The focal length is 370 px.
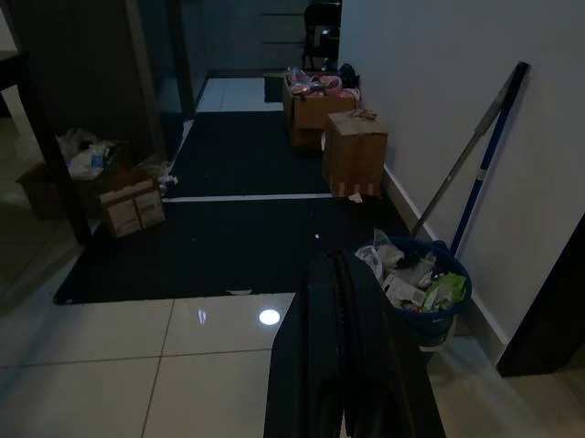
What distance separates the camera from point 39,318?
1.115 meters

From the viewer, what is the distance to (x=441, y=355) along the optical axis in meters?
1.037

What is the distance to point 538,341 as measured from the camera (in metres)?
0.915

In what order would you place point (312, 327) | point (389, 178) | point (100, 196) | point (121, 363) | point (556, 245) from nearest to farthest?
1. point (312, 327)
2. point (556, 245)
3. point (121, 363)
4. point (100, 196)
5. point (389, 178)

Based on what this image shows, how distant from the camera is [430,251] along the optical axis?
1012 millimetres

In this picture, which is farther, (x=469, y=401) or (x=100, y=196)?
(x=100, y=196)

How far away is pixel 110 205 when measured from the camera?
52.49 inches

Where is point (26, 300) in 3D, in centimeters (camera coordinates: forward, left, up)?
(117.5, 83.0, -26.6)

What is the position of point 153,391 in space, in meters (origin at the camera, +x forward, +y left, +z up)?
(0.935, 0.348, -0.438)

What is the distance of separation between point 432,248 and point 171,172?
1.332 m

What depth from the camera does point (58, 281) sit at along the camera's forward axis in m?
1.239

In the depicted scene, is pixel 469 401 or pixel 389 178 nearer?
pixel 469 401

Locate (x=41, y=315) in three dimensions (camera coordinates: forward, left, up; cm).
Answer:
(112.8, 75.3, -29.9)

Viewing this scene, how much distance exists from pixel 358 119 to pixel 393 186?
0.331 meters

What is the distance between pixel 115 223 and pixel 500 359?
51.16 inches

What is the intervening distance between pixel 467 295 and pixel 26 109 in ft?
4.316

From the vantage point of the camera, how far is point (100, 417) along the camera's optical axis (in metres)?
0.886

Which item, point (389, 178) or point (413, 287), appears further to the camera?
point (389, 178)

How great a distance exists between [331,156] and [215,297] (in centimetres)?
82.9

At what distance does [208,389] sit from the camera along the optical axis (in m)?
0.938

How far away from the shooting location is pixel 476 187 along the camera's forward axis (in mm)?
1019

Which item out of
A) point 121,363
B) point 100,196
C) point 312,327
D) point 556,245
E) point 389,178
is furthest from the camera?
point 389,178

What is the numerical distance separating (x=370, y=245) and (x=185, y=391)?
59.7 cm
